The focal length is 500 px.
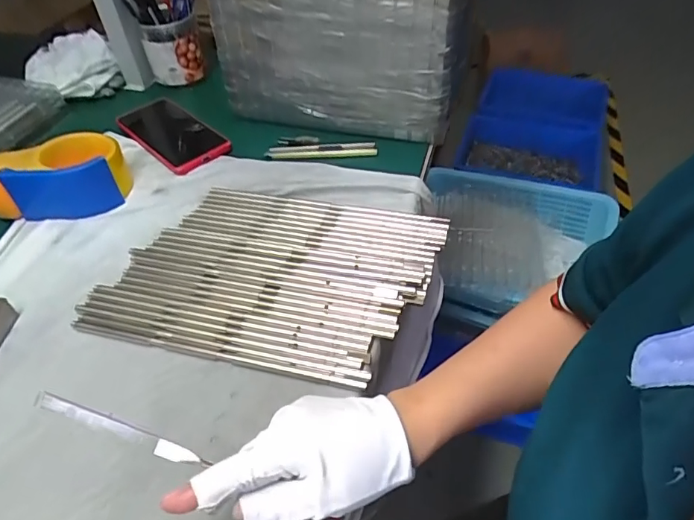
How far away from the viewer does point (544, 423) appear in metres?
0.276

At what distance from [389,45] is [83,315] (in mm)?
383

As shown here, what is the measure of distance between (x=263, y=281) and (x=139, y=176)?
0.761 feet

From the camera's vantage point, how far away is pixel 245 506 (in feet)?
0.898

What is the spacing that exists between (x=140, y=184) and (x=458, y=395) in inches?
16.23

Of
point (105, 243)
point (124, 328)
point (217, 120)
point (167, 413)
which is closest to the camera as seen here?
point (167, 413)

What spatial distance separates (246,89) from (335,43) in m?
0.139

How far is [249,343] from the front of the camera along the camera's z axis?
0.403 metres

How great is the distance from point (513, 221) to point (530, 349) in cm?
58.0

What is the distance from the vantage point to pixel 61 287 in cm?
45.9

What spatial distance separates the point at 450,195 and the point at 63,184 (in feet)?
2.307

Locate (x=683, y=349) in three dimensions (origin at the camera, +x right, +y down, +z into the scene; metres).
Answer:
(0.132, 0.035, 0.194)

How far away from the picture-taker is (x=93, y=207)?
52.9 centimetres

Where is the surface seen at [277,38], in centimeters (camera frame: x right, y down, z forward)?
(-7.3, -23.4, 53.0)

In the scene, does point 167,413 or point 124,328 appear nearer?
point 167,413

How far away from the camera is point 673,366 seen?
7.71 inches

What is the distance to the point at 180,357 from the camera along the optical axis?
40.0cm

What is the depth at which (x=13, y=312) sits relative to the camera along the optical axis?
428 mm

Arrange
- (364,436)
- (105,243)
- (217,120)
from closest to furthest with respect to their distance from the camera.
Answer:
(364,436), (105,243), (217,120)

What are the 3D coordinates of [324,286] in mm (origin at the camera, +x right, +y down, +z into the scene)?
(-19, 23, 428)

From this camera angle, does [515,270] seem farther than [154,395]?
Yes

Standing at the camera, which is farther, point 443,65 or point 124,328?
point 443,65

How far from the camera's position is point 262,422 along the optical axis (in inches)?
14.15
